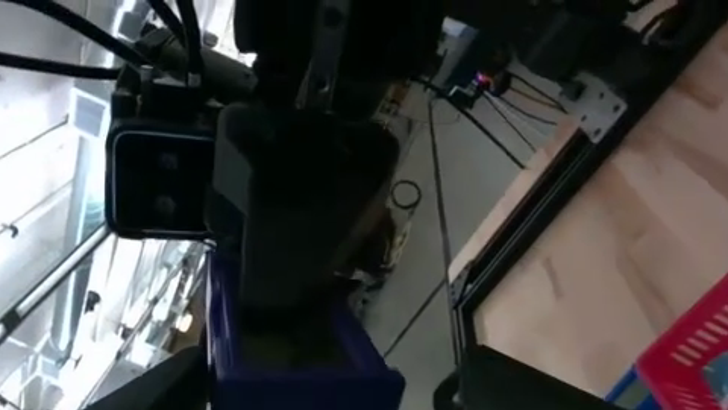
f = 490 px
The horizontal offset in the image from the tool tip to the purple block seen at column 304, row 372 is 0.8 cm to the left.
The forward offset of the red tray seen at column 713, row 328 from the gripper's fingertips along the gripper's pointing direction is 18.2 cm.
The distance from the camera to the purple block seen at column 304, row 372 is 9.5 cm.
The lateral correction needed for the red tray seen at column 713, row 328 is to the right.
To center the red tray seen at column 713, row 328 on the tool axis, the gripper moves 25.5 cm to the right and 7.9 cm down.
